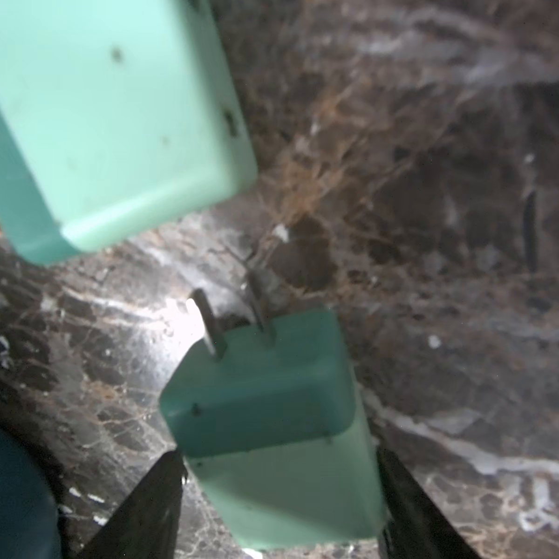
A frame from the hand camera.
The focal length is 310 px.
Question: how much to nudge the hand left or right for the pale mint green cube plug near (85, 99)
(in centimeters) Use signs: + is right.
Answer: -2.9

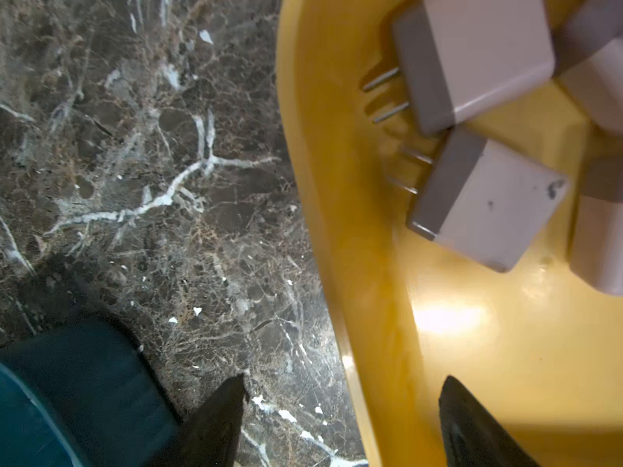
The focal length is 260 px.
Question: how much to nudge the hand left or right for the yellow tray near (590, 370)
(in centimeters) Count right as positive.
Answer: 12.3

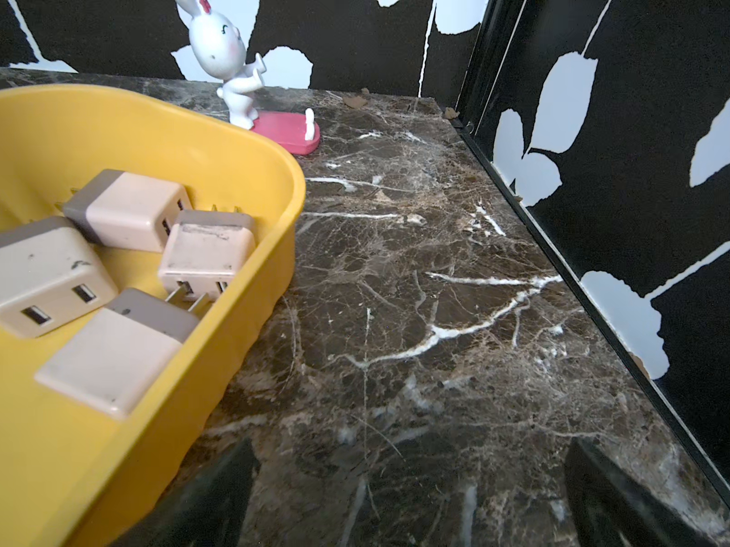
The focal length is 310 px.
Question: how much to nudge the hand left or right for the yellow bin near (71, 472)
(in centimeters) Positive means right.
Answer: -13.6

